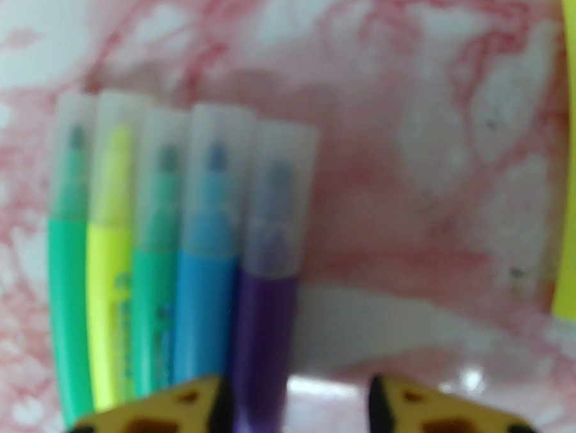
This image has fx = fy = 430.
What would the pen caps at pixel (x=210, y=151) measure tip to tip in mm?
37
Checking: how far is the purple pen at pixel (x=262, y=341) from my camera right now in mm?
100
